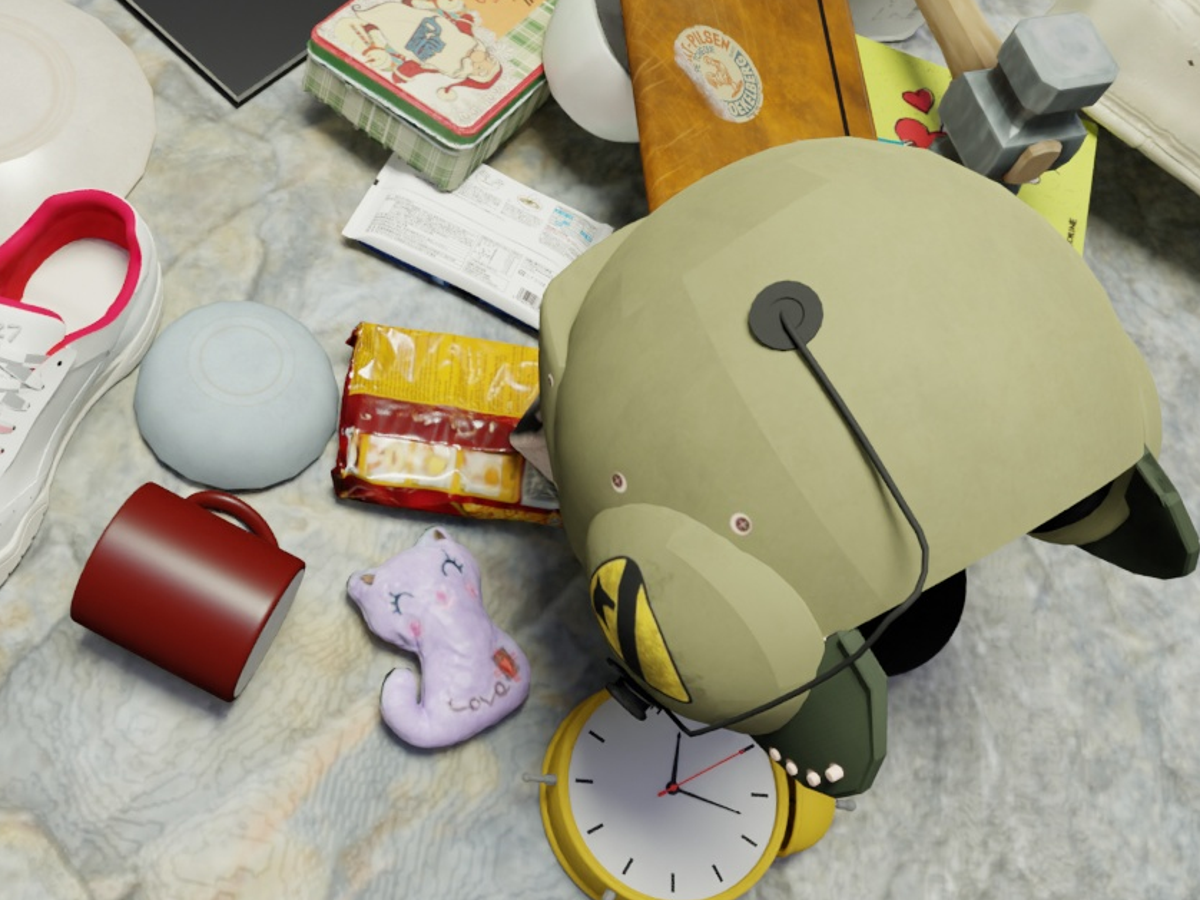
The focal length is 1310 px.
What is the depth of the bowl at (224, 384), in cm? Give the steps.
Endpoints: (134, 395), (340, 395)
Real size ~ 10.6 cm
Size in pixels = 340 - 134 = 206 px
Depth = focal length * real size / size in pixels = 1310 * 10.6 / 206 = 67.4 cm
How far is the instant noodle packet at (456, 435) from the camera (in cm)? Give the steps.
Endpoints: (333, 484), (550, 484)
Real size ~ 11.4 cm
Size in pixels = 550 - 333 = 217 px
Depth = focal length * real size / size in pixels = 1310 * 11.4 / 217 = 68.8 cm
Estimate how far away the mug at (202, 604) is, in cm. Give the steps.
Endpoints: (102, 533), (280, 625)
Real size ~ 9.5 cm
Size in pixels = sqrt((280 - 102)**2 + (625 - 533)**2) = 200 px
Depth = focal length * real size / size in pixels = 1310 * 9.5 / 200 = 62.2 cm
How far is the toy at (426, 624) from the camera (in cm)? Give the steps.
Endpoints: (387, 560), (478, 733)
Real size ~ 9.5 cm
Size in pixels = sqrt((478 - 387)**2 + (733 - 560)**2) = 195 px
Depth = focal length * real size / size in pixels = 1310 * 9.5 / 195 = 63.8 cm
